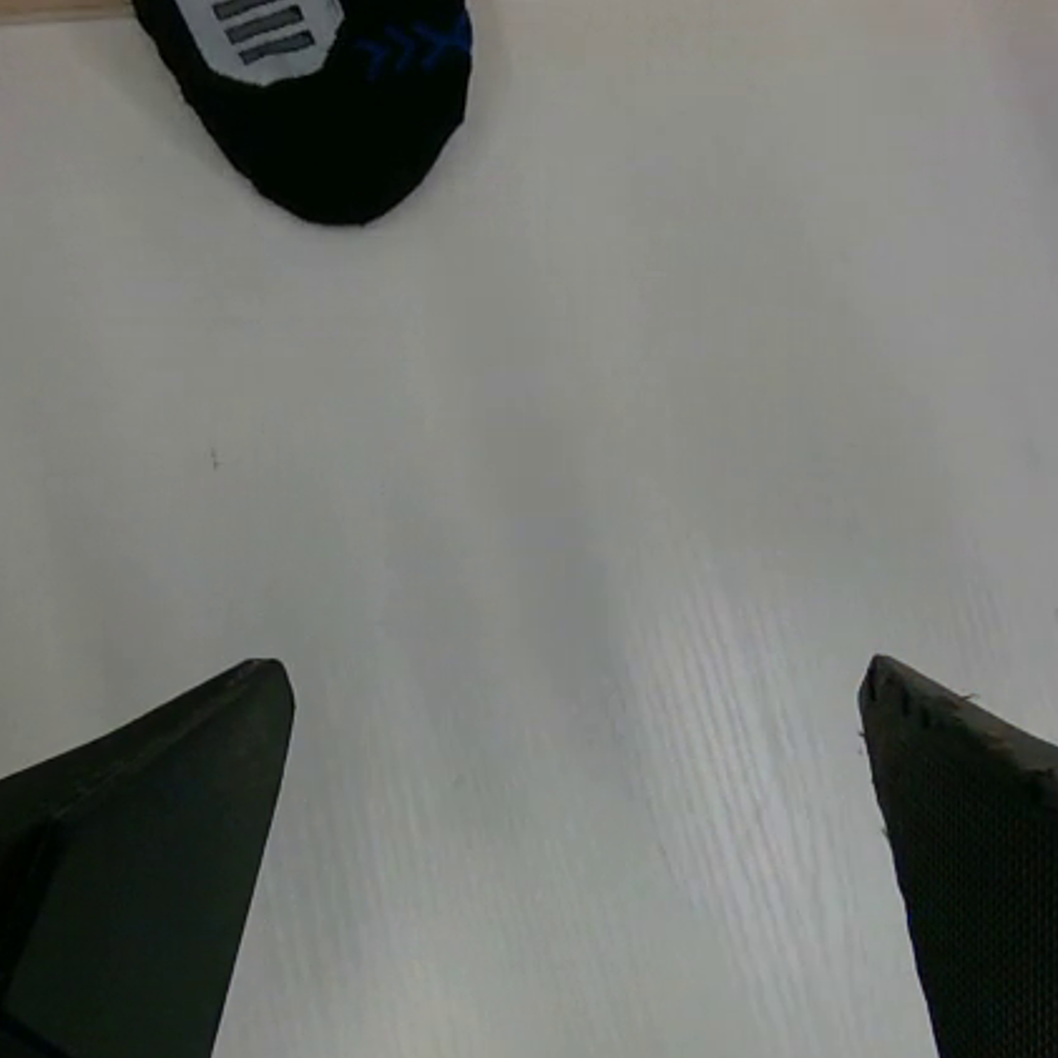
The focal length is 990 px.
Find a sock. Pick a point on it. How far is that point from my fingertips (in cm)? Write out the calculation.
Where the fingertips would meet: at (564, 686), depth ≈ 14.9 cm
Sock: at (325, 66), depth ≈ 27.6 cm
Forward = object depth − fingertip depth = 27.6 − 14.9 = 12.7 cm
Right of the fingertips ≈ -6.7 cm
Down from the fingertips ≈ -15.9 cm
Distance = √(forward² + right² + down²) = √(12.7² + (-6.7)² + (-15.9)²) = 21.4 cm
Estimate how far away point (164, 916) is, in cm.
10.7
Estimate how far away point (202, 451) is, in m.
0.284
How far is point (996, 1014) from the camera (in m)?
0.101
